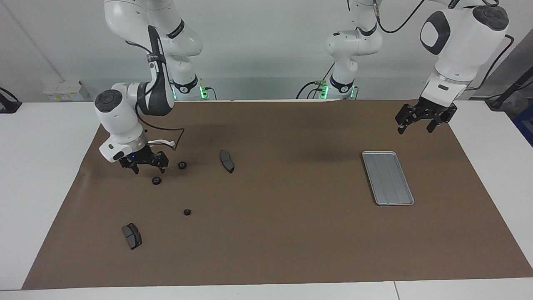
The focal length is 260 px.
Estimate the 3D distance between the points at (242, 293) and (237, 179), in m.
0.389
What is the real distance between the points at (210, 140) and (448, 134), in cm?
105.6
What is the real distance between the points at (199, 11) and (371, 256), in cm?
152.4
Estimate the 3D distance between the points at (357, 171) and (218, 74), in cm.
127.6
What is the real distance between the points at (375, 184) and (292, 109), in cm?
50.3
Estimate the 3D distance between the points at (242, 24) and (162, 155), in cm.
109.1
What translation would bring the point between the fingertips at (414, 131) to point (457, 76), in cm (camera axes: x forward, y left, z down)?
-19.7, 1.6, -11.0
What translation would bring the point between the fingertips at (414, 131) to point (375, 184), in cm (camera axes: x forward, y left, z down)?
20.4, 2.8, 18.7
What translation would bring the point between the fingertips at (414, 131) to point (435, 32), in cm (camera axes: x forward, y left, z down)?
-18.4, 5.7, -21.5
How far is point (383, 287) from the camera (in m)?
0.778
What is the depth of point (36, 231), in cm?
85.7
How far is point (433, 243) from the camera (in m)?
0.861
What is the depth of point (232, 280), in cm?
78.4
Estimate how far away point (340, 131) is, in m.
1.141
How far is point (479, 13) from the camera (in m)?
0.503
